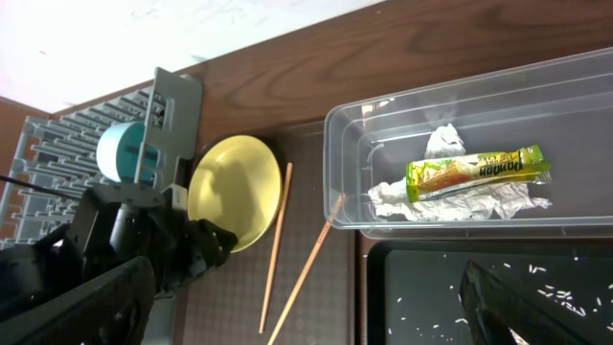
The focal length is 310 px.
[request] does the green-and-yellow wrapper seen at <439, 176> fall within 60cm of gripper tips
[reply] yes
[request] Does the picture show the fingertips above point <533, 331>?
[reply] yes
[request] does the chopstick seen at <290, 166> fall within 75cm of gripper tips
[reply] yes
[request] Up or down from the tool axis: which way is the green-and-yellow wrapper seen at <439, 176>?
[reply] down
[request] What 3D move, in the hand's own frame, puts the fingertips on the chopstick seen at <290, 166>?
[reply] left: 2.2cm, down: 11.5cm, forward: 35.4cm
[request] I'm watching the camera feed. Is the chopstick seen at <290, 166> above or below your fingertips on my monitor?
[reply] above
